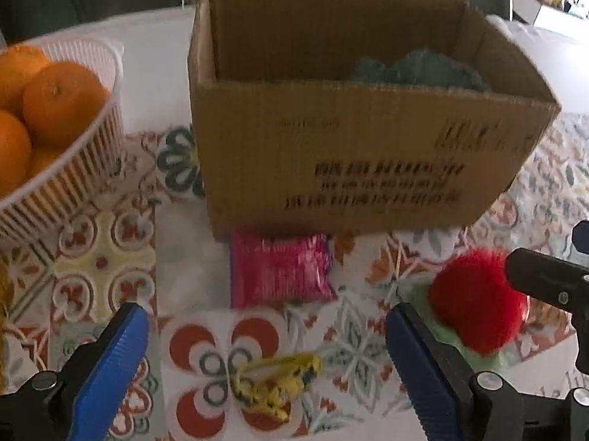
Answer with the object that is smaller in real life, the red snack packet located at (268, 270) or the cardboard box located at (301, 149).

The red snack packet

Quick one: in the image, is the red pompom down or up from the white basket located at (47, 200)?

Down

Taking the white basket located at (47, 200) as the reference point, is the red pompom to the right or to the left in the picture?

Right

